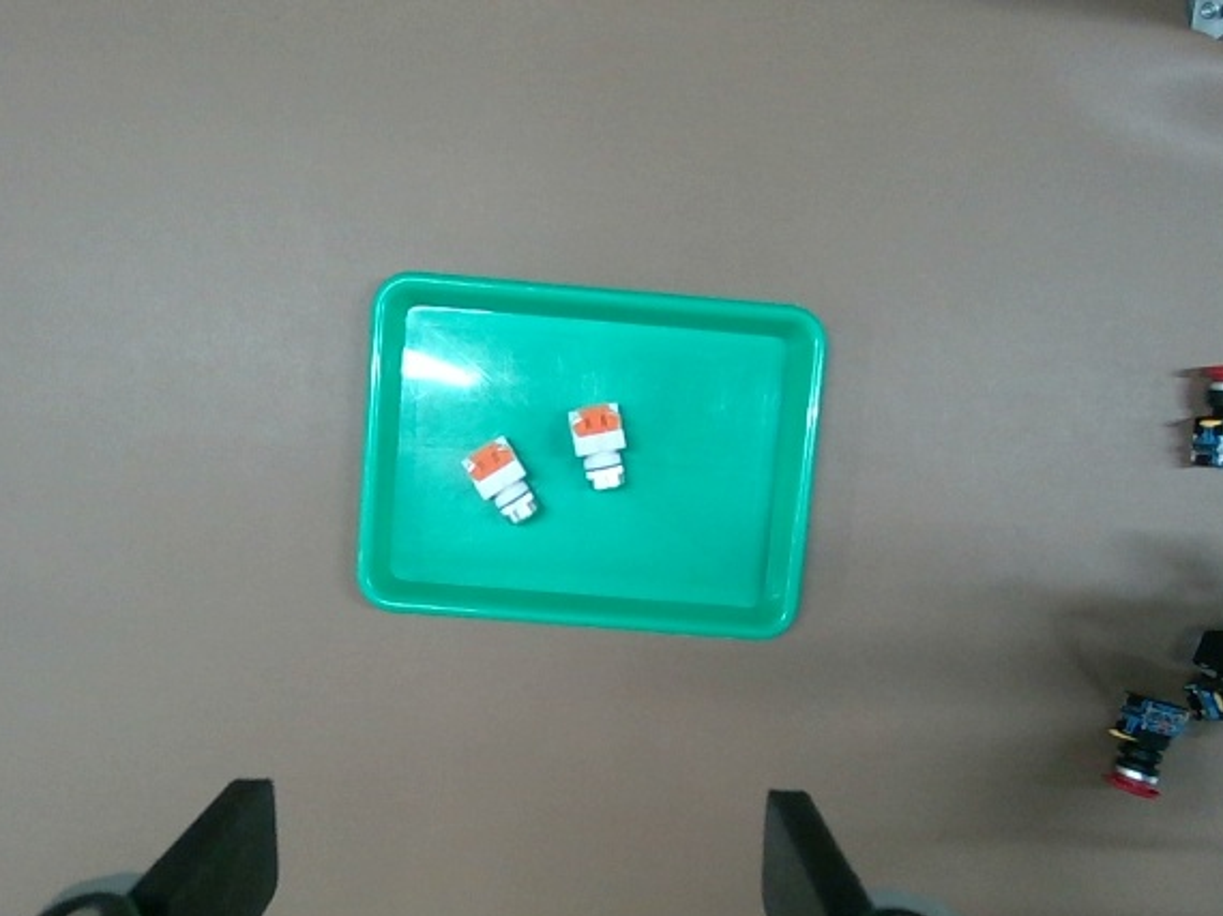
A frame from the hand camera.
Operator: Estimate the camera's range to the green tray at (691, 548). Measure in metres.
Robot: That's 0.658 m.
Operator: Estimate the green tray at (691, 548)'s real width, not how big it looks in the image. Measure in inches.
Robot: 13.3 in, roughly.
